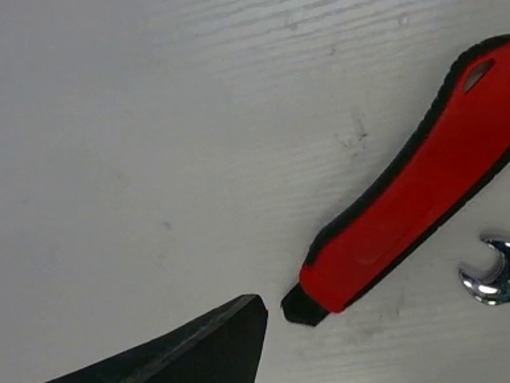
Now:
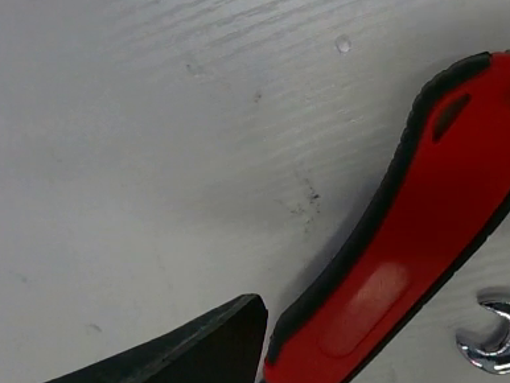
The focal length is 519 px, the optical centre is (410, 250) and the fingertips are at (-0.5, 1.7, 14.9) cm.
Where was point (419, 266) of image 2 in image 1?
[440, 190]
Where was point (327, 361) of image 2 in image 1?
[354, 267]
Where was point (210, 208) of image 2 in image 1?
[281, 134]
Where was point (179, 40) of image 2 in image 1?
[282, 1]
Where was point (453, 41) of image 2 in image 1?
[485, 25]
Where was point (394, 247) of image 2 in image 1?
[422, 173]
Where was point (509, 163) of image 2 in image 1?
out of view
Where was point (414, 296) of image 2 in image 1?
[432, 217]
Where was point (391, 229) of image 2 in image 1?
[422, 158]
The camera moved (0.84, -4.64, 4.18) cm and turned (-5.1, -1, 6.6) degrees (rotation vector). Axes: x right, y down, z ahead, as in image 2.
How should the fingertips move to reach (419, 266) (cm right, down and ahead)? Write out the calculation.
In image 1: (440, 190)
Lens distortion: small
Without the rotation = (440, 190) rotated by (5.1, 1, -6.6) degrees = (440, 139)
Parallax in y = 139 - 266 = -127 px
Pixels from centre = 139 - 250 = -111 px
Depth = (focal length × move down - pixels from centre × move ahead) / parallax = (519 × (-4.64) - (-111) × 4.18) / (-127) = (-2408.16 - (-463.98)) / (-127) = -1944.18 / (-127) = 15.3 cm
Right of the camera = (x - centre x) × depth / focal length = (419 - 410) × 15.3 / 519 = 0.3 cm
Down from the camera = (y - centre y) × depth / focal length = (266 - 250) × 15.3 / 519 = 0.5 cm
From the fingertips = (right, down, depth) - fingertips = (0.3, 0.5, 15.3) - (-0.5, 1.7, 14.9) = (0.8, -1.2, 0.4) cm
Between the fingers? maybe
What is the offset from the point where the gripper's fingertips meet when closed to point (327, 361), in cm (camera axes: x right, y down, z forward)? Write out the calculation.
In image 1: (354, 267)
Lens distortion: small
Without the rotation = (354, 267) rotated by (5.1, 1, -6.6) degrees = (363, 227)
Parallax in y = 227 - 361 = -134 px
Pixels from centre = 227 - 250 = -23 px
Depth = (focal length × move down - pixels from centre × move ahead) / parallax = (519 × (-4.64) - (-23) × 4.18) / (-134) = (-2408.16 - (-96.14)) / (-134) = -2312.02 / (-134) = 17.3 cm
Right of the camera = (x - centre x) × depth / focal length = (327 - 410) × 17.3 / 519 = -2.8 cm
Down from the camera = (y - centre y) × depth / focal length = (361 - 250) × 17.3 / 519 = 3.7 cm
From the fingertips = (right, down, depth) - fingertips = (-2.8, 3.7, 17.3) - (-0.5, 1.7, 14.9) = (-2.3, 2.0, 2.4) cm
Between the fingers? no
